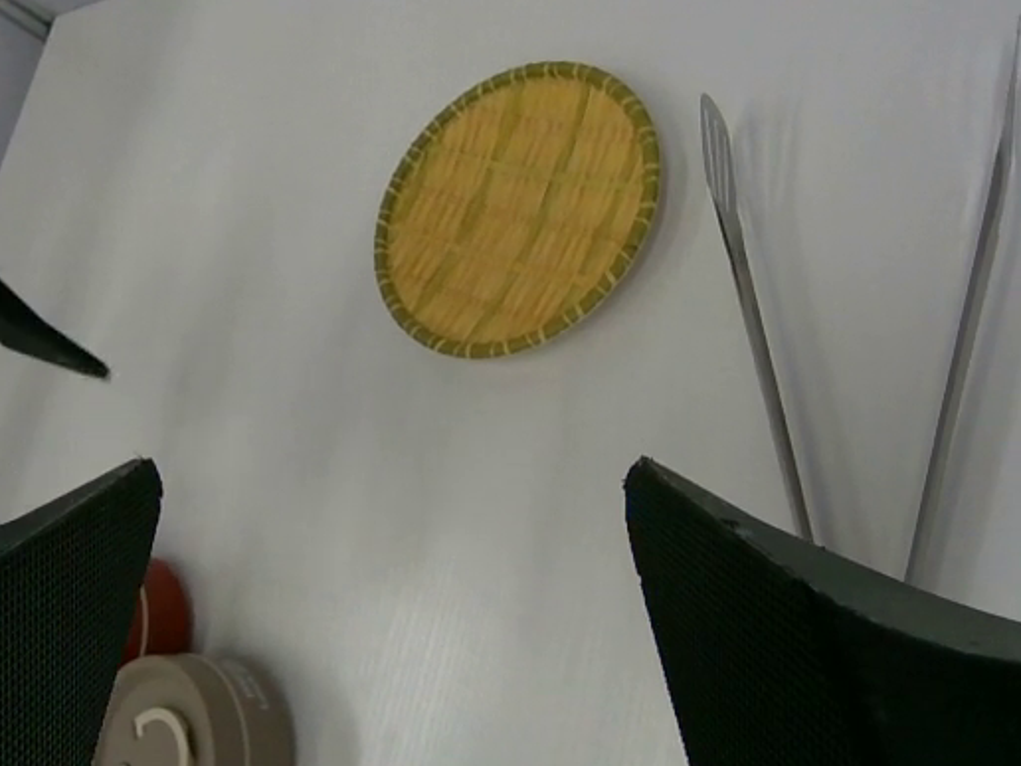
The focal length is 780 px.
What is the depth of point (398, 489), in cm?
44.4
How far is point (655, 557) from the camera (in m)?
0.133
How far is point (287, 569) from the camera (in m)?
0.476
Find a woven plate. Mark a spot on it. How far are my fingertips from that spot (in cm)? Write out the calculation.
Where the fingertips would meet: pixel (386, 474), depth ≈ 14.9 cm
Woven plate: pixel (517, 208), depth ≈ 44.3 cm
Forward = object depth - fingertip depth = 44.3 - 14.9 = 29.4 cm
Right of the fingertips ≈ 6.8 cm
Down from the fingertips ≈ -11.1 cm
Distance = sqrt(forward^2 + right^2 + down^2) = sqrt(29.4^2 + 6.8^2 + (-11.1)^2) = 32.2 cm
